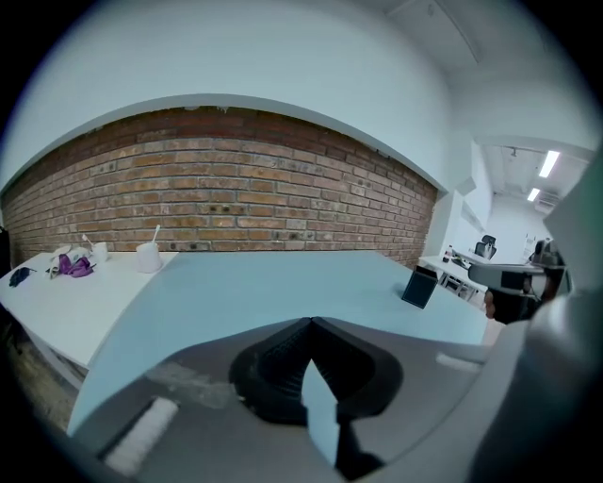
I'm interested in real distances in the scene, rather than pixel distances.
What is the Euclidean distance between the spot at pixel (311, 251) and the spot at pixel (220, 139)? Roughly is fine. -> 70 cm.
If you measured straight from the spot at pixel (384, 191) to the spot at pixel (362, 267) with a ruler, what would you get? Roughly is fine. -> 57 cm.
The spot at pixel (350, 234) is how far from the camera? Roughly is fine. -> 86 cm.
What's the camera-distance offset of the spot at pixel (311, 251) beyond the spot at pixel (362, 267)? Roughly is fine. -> 13 cm.
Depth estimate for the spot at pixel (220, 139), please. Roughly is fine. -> 47 cm.
